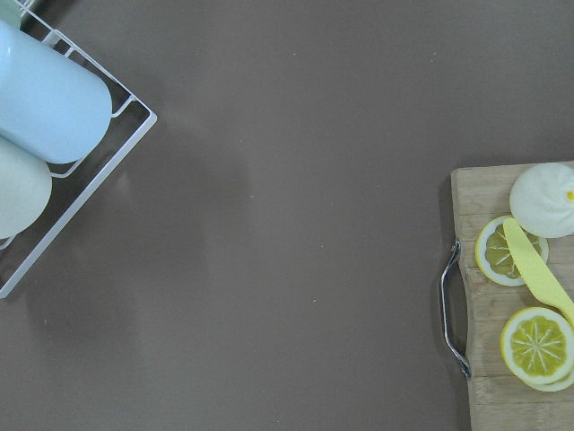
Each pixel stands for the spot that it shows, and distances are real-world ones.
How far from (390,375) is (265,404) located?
0.366ft

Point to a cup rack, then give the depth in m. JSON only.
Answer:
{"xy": [91, 189], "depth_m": 0.389}

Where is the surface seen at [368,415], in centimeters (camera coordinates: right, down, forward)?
(6.9, 16.9, 35.6)

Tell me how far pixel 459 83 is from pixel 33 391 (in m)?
0.477

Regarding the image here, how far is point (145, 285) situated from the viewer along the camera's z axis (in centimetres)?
37.9

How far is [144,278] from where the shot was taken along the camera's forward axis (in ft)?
1.246

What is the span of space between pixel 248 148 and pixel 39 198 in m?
0.173

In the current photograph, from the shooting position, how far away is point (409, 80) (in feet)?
1.237

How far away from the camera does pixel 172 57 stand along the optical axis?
0.395m

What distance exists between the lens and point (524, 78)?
37.1 cm

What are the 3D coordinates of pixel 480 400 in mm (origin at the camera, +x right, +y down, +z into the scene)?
(155, 147, 335)

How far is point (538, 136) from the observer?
0.366m

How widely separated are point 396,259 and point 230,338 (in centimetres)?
16.2

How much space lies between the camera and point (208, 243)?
0.378 meters

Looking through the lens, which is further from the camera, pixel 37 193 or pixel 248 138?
pixel 248 138

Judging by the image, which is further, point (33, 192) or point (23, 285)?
point (23, 285)

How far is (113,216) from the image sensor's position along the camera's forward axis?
387 millimetres

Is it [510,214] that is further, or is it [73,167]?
[73,167]
